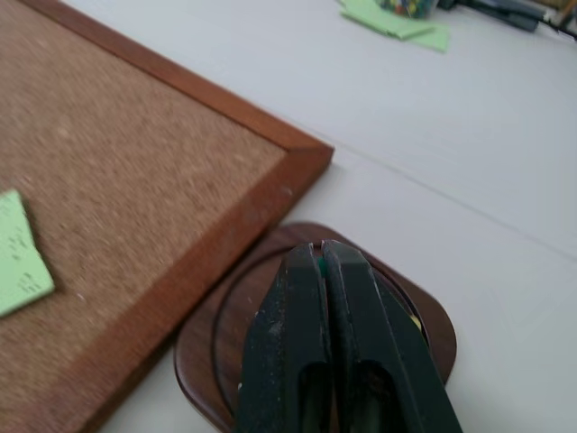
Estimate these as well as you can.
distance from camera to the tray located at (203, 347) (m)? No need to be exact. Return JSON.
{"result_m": 0.12}
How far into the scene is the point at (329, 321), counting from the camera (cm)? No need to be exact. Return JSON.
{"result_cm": 7}
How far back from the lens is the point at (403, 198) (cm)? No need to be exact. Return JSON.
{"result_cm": 20}
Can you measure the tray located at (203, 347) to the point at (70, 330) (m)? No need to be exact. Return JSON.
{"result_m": 0.05}
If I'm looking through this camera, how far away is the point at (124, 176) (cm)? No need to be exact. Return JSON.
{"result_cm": 16}
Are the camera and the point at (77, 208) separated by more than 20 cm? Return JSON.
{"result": false}
